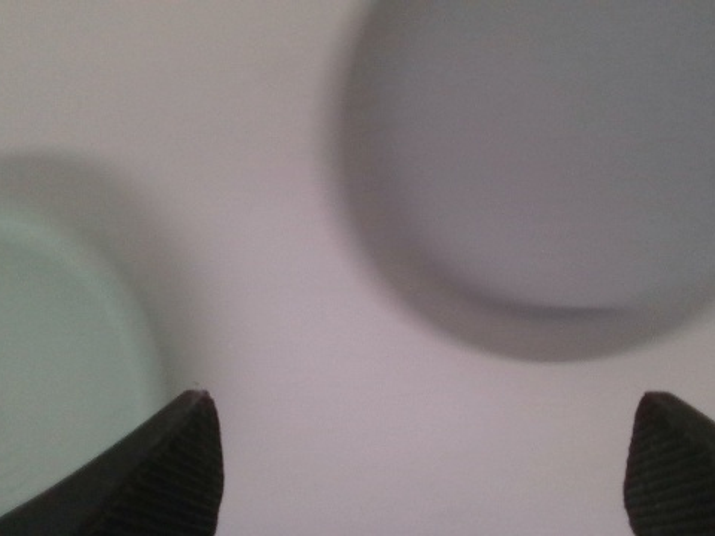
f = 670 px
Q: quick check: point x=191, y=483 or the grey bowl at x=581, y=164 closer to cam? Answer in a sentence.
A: Between point x=191, y=483 and the grey bowl at x=581, y=164, the one more in the foreground is point x=191, y=483.
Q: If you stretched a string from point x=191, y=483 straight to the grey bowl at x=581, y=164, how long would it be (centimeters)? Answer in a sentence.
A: Measured point to point, point x=191, y=483 and the grey bowl at x=581, y=164 are 21.4cm apart.
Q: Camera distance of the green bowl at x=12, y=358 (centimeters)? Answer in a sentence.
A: The image puts the green bowl at x=12, y=358 at a depth of 30.4cm.
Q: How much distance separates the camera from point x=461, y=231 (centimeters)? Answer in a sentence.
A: The depth at point x=461, y=231 is 27.8cm.
